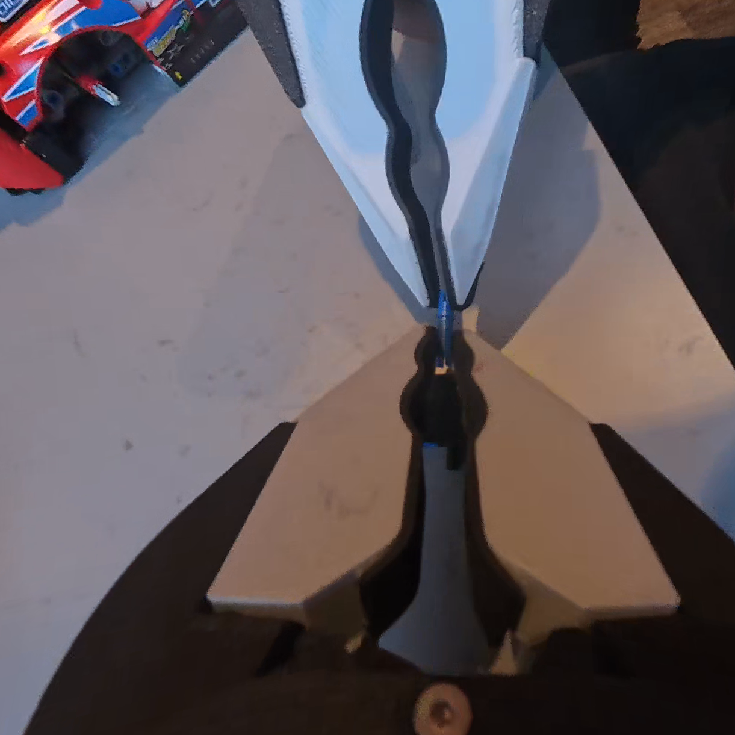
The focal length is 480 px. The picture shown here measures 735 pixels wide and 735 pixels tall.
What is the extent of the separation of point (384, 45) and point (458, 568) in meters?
0.153

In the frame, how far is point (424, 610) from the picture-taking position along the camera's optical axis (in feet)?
0.481

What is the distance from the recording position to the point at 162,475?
193 millimetres

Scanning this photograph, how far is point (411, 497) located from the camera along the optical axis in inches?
3.11

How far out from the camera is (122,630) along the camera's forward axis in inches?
2.62

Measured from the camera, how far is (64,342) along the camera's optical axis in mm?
231

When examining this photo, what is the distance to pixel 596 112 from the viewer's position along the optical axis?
0.947 feet

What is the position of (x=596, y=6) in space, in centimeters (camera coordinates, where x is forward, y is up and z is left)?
(74.4, 58.5, -37.8)

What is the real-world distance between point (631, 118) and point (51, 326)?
329 mm

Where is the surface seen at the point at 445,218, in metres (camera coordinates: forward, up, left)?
(0.128, 0.040, -0.023)

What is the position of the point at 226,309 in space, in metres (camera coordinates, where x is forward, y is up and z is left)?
(0.210, 0.023, 0.053)

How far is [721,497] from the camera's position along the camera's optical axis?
128mm

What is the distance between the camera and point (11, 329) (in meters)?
0.243

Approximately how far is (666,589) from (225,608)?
5.9cm

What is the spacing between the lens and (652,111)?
276mm
